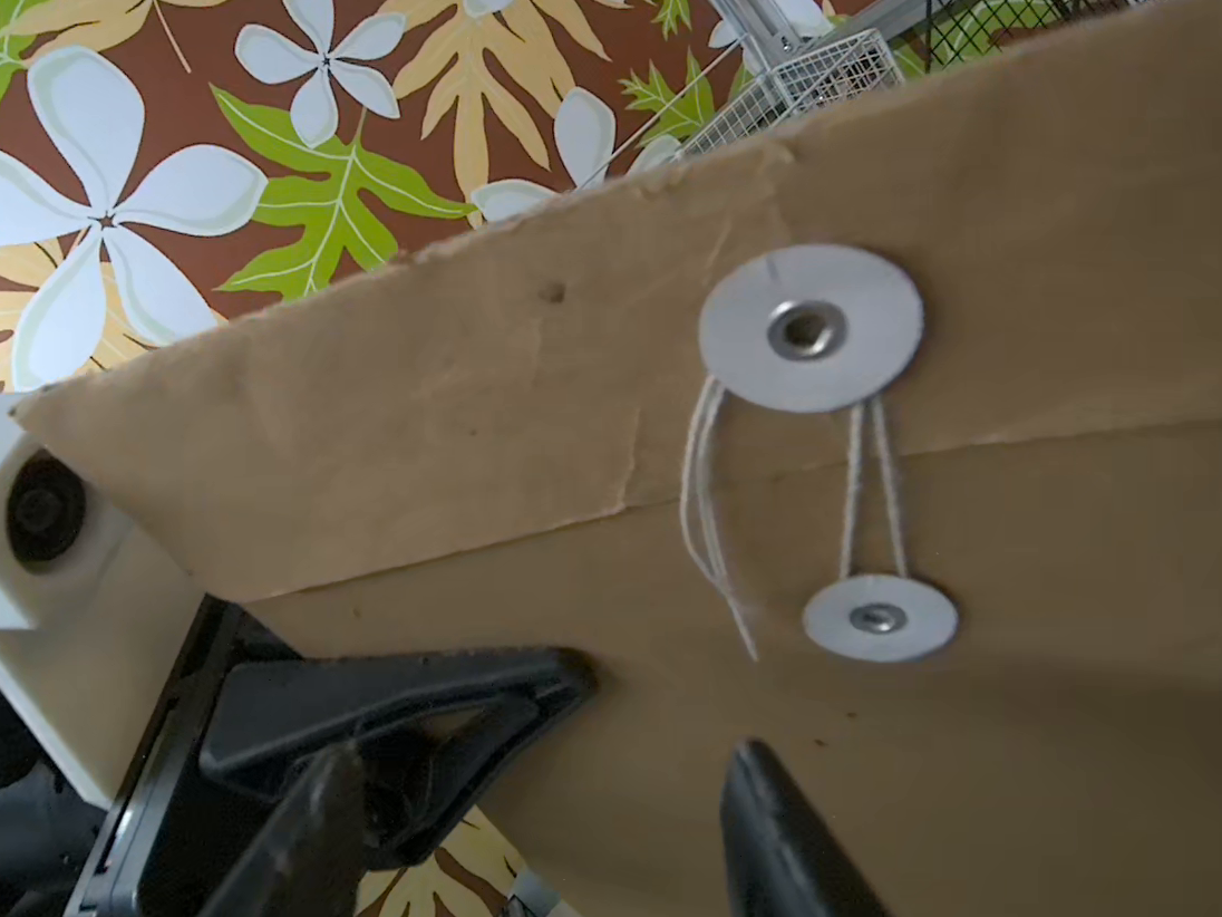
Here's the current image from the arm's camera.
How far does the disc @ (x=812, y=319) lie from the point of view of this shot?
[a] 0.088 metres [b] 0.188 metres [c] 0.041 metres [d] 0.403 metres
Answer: [a]
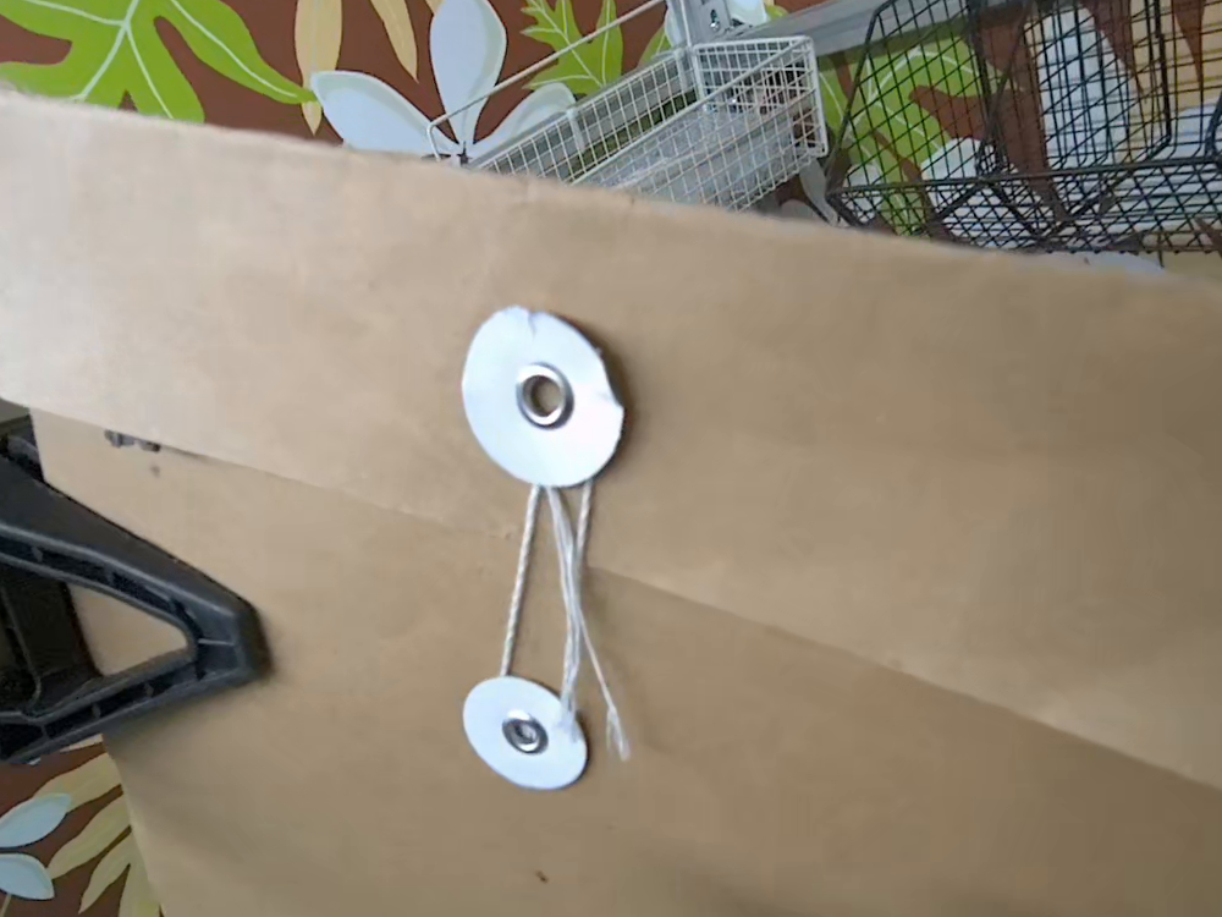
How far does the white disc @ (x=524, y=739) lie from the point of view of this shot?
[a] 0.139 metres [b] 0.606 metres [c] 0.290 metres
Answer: [a]
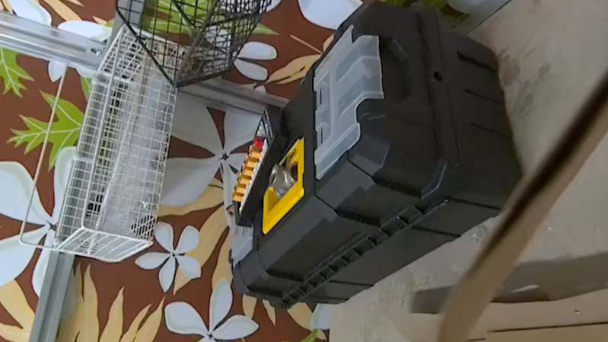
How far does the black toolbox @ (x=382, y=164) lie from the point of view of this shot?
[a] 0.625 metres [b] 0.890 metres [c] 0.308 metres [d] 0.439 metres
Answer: [d]
